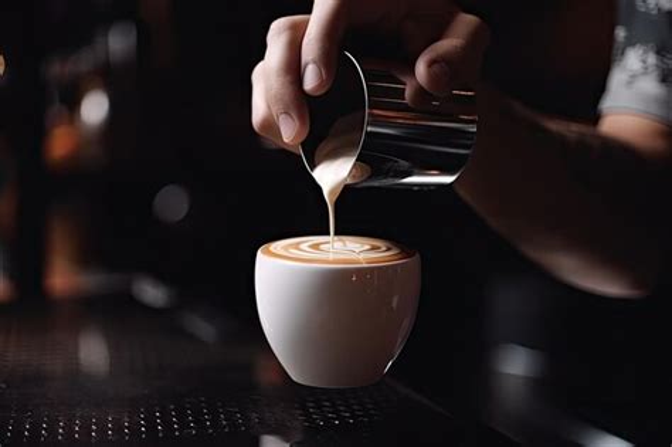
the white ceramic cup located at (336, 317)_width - 8 cm.
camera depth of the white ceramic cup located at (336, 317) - 76 cm.
